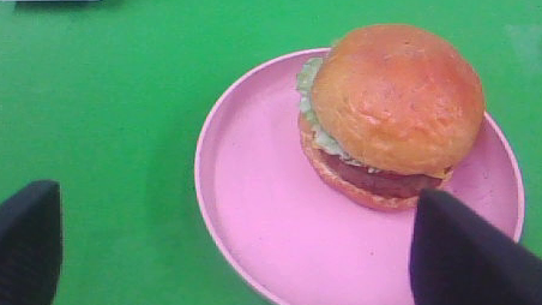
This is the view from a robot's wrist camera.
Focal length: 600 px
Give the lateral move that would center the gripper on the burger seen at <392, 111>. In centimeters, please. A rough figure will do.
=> Right by 9 cm
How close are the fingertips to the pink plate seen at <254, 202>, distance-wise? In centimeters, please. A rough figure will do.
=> 28 cm
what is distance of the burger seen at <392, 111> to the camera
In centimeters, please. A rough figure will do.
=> 33 cm
